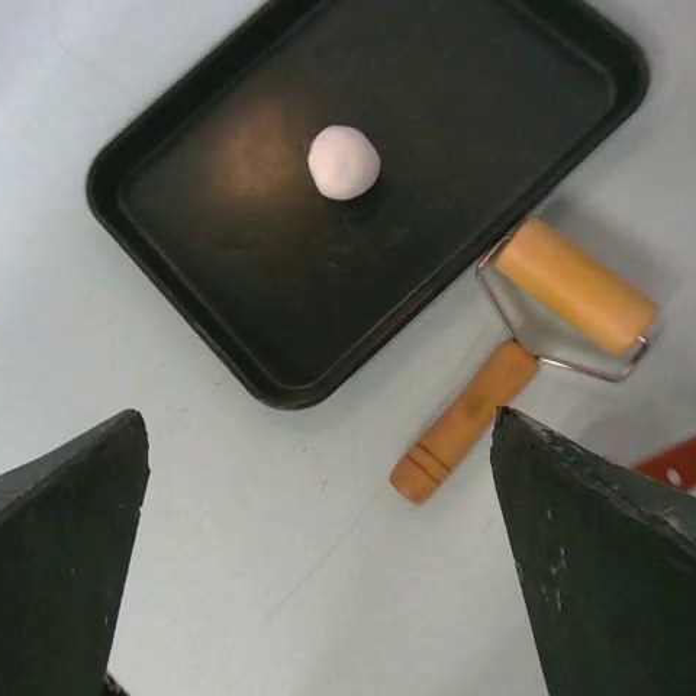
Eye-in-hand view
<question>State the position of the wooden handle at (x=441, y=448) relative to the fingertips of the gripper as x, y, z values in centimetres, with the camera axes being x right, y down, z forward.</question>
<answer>7.3, 4.2, 22.7</answer>
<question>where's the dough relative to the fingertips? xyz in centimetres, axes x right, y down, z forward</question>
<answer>1.6, -14.1, 25.7</answer>
